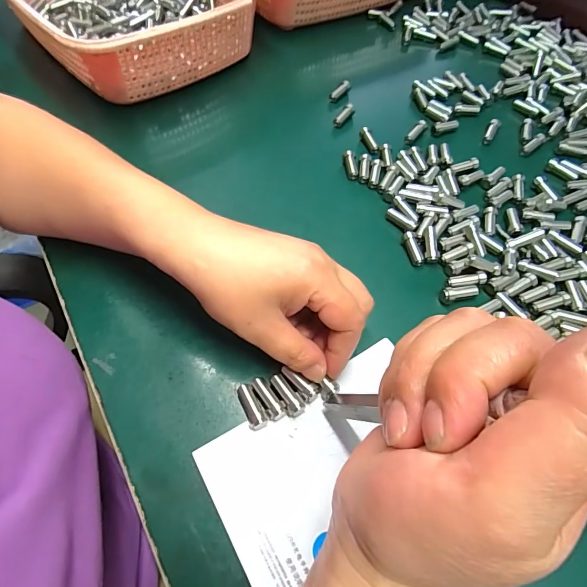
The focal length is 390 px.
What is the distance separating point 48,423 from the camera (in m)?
0.21

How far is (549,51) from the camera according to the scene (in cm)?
44.4

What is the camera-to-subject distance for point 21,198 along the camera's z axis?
25.7 cm

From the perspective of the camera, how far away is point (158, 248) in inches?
8.35

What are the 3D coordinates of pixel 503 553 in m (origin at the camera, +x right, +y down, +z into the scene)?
(0.048, 0.059, 0.089)

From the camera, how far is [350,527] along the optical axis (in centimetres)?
12.4

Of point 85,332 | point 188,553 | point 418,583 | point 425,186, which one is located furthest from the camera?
point 425,186

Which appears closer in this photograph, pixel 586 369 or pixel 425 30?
pixel 586 369

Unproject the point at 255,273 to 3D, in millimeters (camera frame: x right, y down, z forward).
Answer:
(-20, -11, 206)

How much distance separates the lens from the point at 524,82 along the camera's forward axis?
0.42 m

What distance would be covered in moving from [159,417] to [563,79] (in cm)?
50.8

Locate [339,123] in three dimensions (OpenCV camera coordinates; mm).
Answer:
(44, -163, 378)

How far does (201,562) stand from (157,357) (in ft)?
0.38

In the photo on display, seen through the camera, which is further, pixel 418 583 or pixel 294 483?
pixel 294 483

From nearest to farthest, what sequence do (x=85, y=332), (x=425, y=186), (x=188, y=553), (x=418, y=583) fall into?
(x=418, y=583), (x=188, y=553), (x=85, y=332), (x=425, y=186)

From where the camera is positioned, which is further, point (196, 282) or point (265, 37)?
point (265, 37)

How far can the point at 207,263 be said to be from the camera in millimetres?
204

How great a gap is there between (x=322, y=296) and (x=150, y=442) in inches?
5.16

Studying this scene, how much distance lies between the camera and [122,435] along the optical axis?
0.754 ft

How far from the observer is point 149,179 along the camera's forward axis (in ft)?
0.79

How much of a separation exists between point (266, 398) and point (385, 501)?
13.1 centimetres

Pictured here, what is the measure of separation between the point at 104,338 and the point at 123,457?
7.8cm

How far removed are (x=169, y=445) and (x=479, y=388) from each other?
182mm
